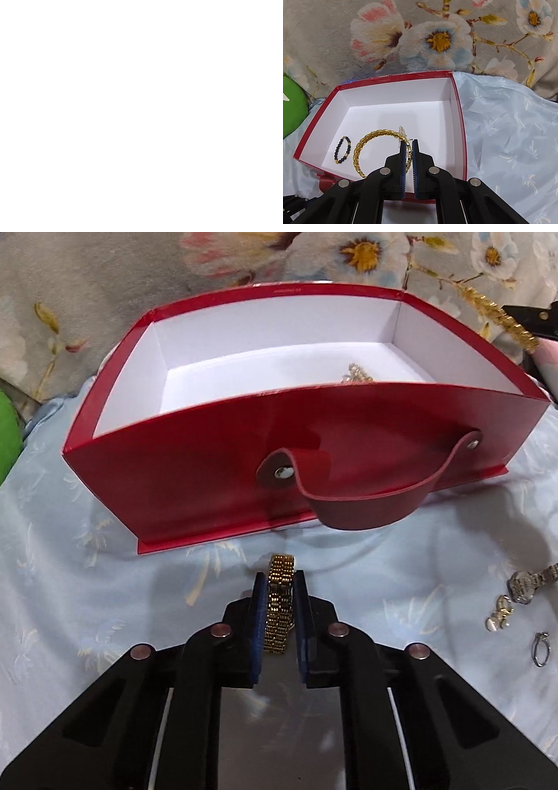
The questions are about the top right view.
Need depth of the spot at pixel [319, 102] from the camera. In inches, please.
It's roughly 18.9 in from the lens.
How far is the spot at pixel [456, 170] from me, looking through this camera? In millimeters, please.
About 215 mm from the camera.
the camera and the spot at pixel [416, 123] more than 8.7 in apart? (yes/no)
yes
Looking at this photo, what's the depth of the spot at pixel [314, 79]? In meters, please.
About 0.404 m.
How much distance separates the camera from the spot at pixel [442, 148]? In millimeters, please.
It's roughly 257 mm from the lens.
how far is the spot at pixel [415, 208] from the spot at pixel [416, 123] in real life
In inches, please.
Just about 7.4 in.
